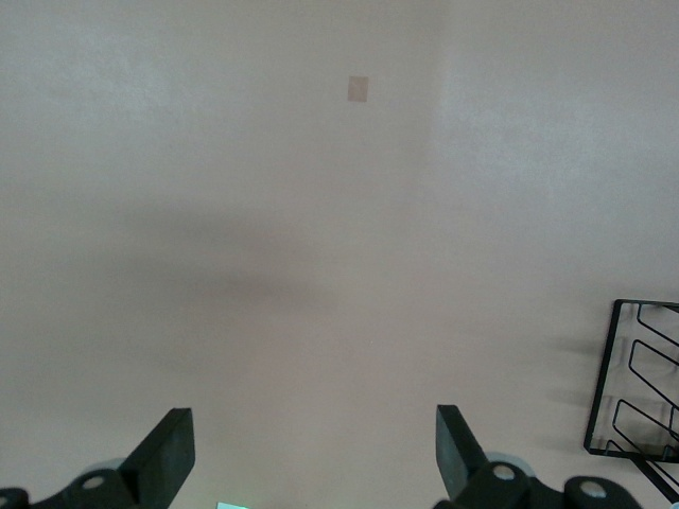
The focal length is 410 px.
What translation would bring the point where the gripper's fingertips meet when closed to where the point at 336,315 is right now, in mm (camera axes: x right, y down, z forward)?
(2, 15, 398)

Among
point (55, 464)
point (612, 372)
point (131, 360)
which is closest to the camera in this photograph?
point (612, 372)

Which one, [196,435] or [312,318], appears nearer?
[312,318]

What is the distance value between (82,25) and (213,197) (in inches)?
10.28

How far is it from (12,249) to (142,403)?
0.935 ft

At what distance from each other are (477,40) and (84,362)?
0.689 m

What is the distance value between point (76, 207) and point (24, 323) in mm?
199

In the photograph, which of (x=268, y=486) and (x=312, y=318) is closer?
(x=312, y=318)

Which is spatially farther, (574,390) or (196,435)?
(196,435)

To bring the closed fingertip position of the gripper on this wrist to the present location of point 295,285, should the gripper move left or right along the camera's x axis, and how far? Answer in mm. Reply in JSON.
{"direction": "left", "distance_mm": 54}

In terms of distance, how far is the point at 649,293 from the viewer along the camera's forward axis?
530mm

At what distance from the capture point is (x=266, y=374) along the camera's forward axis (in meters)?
0.587

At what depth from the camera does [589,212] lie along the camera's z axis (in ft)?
1.686

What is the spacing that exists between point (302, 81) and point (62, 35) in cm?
30.8

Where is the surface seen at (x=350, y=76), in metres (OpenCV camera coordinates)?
(0.010, -0.222, 0.498)

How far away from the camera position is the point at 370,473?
0.610 m

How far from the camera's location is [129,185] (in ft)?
1.781

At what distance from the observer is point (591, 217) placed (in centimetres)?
51.5

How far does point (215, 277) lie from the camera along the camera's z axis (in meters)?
0.562

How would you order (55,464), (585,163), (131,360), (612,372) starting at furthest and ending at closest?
(55,464) → (131,360) → (612,372) → (585,163)

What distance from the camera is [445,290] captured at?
546 millimetres

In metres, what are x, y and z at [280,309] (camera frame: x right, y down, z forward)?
(-0.085, 0.069, 0.566)

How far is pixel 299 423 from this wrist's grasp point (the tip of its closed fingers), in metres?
0.473

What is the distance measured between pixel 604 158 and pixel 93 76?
64.6 cm

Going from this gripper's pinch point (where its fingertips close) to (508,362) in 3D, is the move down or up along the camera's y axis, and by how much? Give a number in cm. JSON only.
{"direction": "down", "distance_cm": 7.9}

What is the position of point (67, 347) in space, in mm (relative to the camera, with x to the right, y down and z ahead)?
(-404, 129, 598)

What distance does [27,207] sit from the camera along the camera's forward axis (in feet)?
1.830
